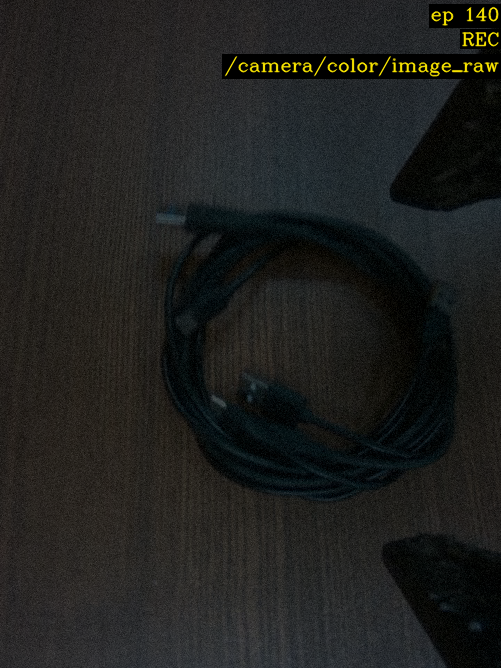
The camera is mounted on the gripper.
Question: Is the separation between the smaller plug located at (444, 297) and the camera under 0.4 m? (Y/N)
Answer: Y

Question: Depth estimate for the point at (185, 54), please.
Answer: roughly 0.259 m

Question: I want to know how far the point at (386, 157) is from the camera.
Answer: roughly 0.241 m

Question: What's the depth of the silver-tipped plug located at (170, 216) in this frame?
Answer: roughly 0.219 m

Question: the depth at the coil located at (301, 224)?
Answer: roughly 0.211 m

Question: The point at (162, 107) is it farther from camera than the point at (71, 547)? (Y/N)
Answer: Y

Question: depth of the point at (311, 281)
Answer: roughly 0.213 m

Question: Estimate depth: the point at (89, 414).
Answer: roughly 0.186 m

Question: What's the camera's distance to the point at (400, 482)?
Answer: roughly 0.183 m

